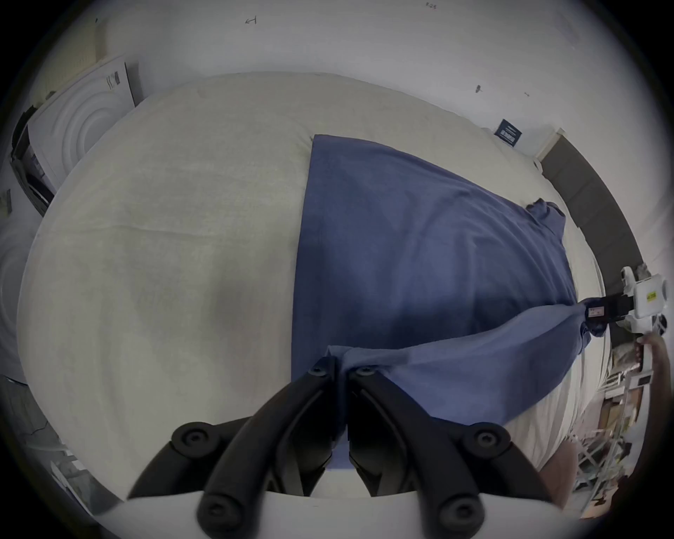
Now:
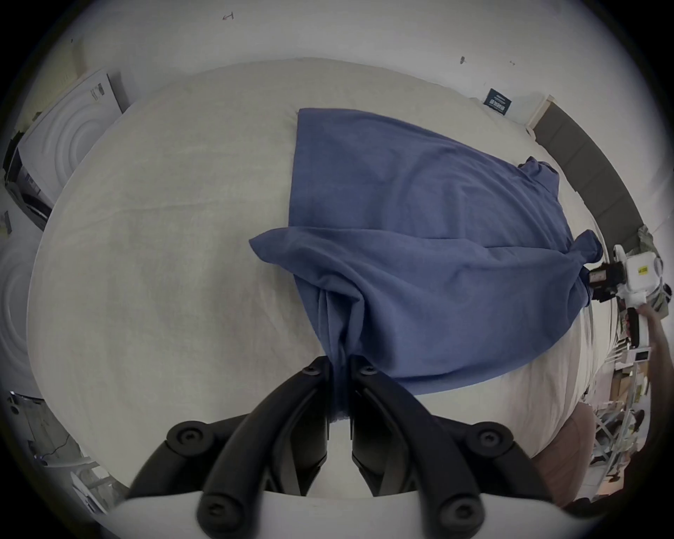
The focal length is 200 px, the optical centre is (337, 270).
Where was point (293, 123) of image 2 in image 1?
[307, 150]
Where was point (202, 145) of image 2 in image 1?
[209, 164]
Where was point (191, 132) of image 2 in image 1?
[199, 145]
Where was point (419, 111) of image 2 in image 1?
[435, 145]
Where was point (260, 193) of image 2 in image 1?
[266, 234]
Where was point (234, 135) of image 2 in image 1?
[244, 157]
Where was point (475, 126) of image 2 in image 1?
[487, 162]
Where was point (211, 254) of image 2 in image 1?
[212, 297]
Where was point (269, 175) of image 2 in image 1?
[277, 213]
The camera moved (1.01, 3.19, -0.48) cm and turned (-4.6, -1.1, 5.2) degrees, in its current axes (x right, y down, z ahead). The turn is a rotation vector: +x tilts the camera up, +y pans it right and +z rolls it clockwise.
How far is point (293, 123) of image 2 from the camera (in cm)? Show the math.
Same point in image 1: (307, 150)
Lens distortion: too large to triangulate
Depth by eye ≈ 21.6 cm
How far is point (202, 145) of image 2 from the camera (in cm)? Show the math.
Same point in image 1: (209, 164)
Lens distortion: too large to triangulate
Depth by eye ≈ 18.7 cm
